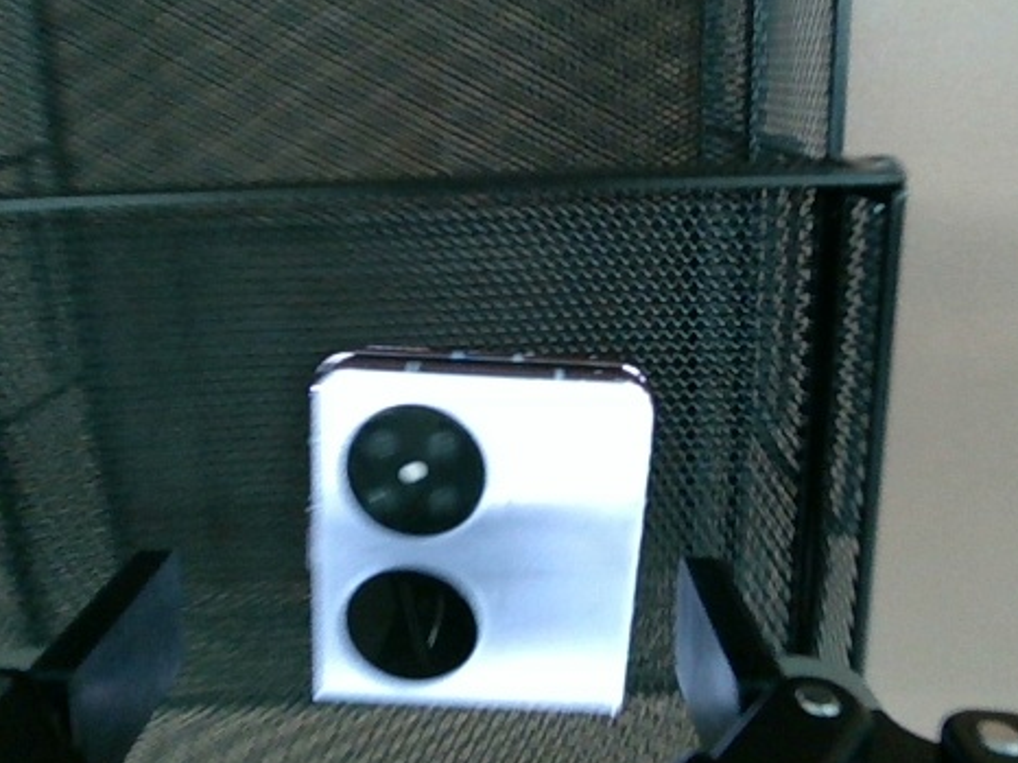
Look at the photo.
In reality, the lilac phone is 7.6 cm wide.
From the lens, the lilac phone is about 19.3 cm away.
